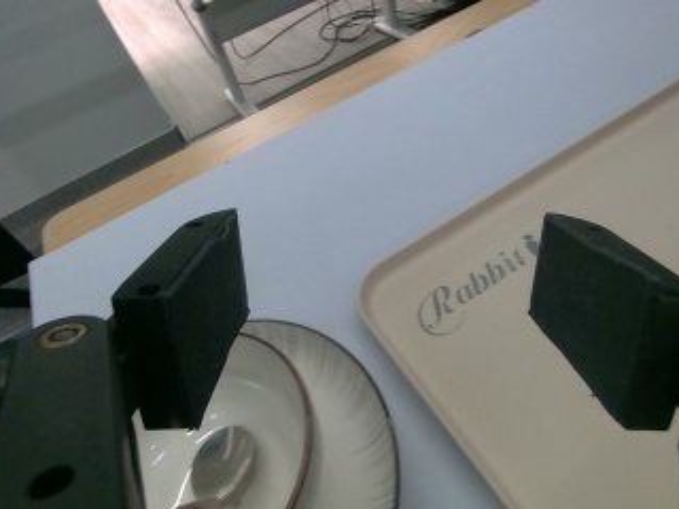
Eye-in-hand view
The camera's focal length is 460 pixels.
1. How much more distant from the viewpoint is the spot at pixel 359,77 than the metal spoon at 217,467? Reply in plain English.
The gap is 32.8 cm.
2. What's the camera depth reading for the spot at pixel 228,297? Reply in plain English.
It's 10.1 cm away.
3. Is the spot at pixel 1,71 nearer than 80 cm to the camera or not?
no
